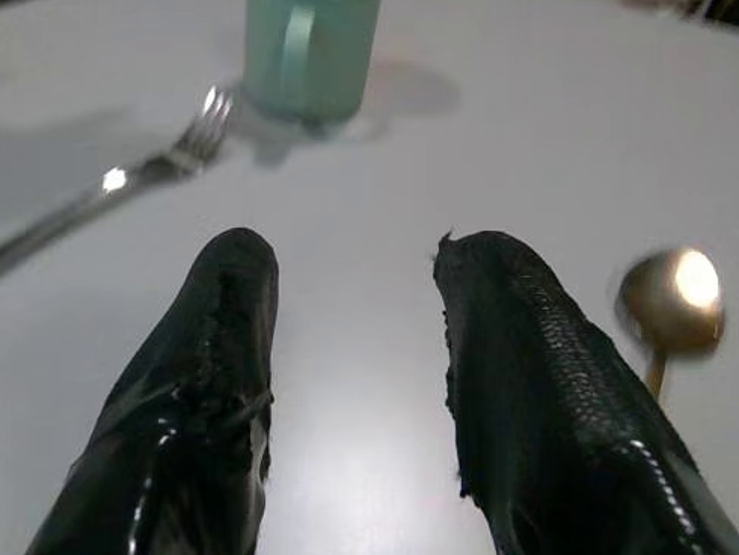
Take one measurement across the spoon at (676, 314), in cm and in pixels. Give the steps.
True span ≈ 5.1 cm
Edge pixels: (653, 253), (694, 358)
Span in pixels = √((694 − 653)² + (358 − 253)²) = 113 px
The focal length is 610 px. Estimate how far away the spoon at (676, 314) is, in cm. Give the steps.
Distance from the camera = focal length × true span / span in pixels = 610 × 5.1 / 113 = 27.5 cm
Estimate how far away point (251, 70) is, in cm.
38.0
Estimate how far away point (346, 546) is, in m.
0.183
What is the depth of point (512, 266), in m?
0.076
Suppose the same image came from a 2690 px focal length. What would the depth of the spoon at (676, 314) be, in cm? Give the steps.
Distance from the camera = focal length × true span / span in pixels = 2690 × 5.1 / 113 = 121.4 cm
